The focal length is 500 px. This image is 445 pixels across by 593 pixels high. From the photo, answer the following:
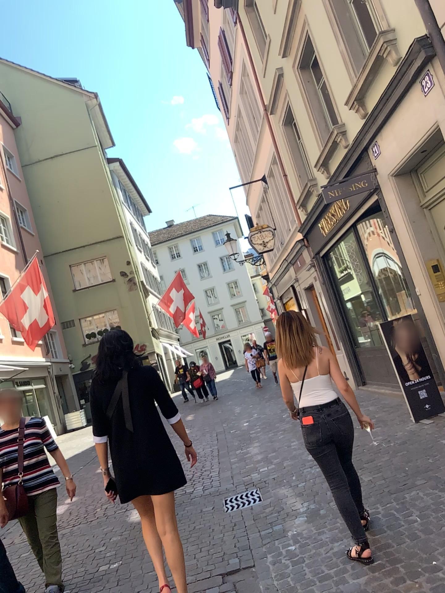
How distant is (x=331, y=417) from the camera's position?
122 inches

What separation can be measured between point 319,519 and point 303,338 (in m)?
1.54

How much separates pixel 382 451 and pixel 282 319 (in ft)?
8.03

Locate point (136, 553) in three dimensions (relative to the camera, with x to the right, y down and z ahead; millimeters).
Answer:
(-726, 2172, 4164)

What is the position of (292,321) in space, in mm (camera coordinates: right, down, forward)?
(448, 177, 3234)

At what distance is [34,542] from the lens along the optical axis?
12.3 feet

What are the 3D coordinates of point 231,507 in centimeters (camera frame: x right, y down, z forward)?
(8, 194, 452)

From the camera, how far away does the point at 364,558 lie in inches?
114

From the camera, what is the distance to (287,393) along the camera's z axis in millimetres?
3277

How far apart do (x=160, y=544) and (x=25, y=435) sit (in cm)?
140

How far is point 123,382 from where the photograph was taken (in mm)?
2943

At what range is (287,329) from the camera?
3.22m

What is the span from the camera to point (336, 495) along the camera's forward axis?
10.1 feet

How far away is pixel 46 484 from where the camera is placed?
3699mm

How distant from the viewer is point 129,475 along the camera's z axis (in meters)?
2.87

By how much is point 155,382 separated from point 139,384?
142 mm

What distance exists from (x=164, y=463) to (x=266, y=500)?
198 centimetres
